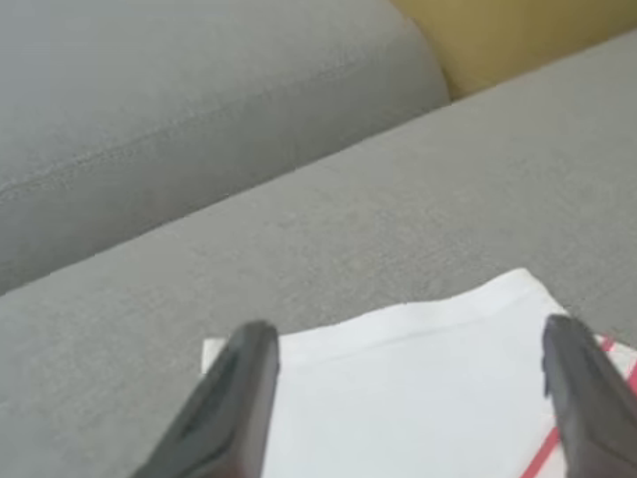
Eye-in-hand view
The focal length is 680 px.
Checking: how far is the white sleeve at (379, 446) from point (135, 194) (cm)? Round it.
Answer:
30 cm.
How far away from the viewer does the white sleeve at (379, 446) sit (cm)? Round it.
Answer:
22 cm.
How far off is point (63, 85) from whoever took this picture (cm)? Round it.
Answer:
48 cm.
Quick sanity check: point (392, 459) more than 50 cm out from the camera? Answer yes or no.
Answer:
No.
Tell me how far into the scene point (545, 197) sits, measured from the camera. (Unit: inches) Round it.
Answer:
12 in.
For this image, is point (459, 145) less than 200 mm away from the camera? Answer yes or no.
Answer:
No.
